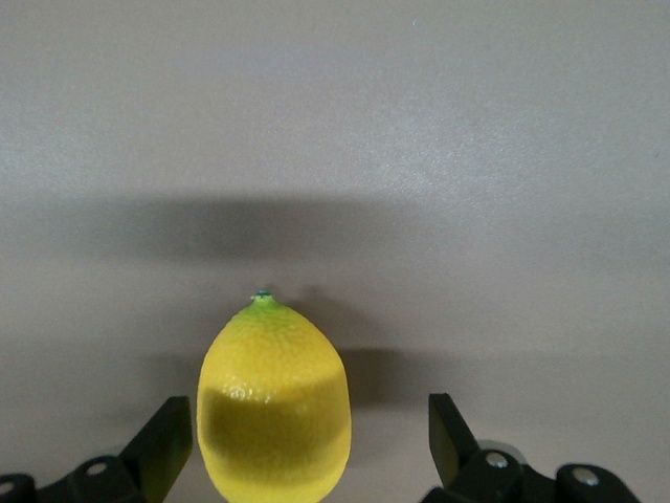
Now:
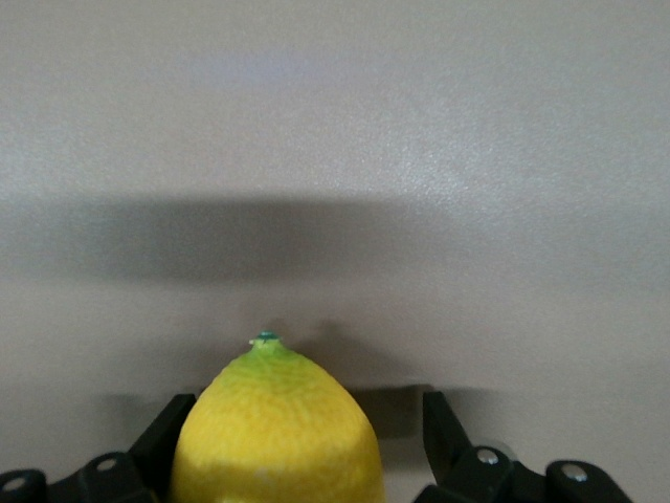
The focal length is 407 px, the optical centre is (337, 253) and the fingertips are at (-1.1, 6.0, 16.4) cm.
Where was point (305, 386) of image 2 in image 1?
[288, 327]
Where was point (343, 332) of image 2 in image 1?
[328, 296]
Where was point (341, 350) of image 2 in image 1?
[326, 311]
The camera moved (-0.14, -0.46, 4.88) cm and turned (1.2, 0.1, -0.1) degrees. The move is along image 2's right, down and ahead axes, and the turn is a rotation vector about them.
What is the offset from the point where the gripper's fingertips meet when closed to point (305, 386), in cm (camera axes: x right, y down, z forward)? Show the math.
Same point in image 1: (288, 327)
Lens distortion: small
With the camera's turn undone = (288, 327) rotated by (-1.2, -0.1, 0.1) degrees = (287, 336)
Parallax in y = 336 - 386 = -50 px
Pixels from centre = 336 - 253 = 83 px
Depth = (focal length · move down - pixels from centre · move ahead) / parallax = (407 · (-0.46) - 83 · 4.88) / (-50) = (-187.22 - 405.04) / (-50) = -592.26 / (-50) = 11.8 cm
Right of the camera = (x - centre x) · depth / focal length = (305 - 337) · 11.8 / 407 = -0.9 cm
Down from the camera = (y - centre y) · depth / focal length = (386 - 253) · 11.8 / 407 = 3.9 cm
Offset = (right, down, depth) - fingertips = (-0.9, 3.9, 11.8) - (-1.1, 6.0, 16.4) = (0.2, -2.1, -4.6) cm
Between the fingers? no
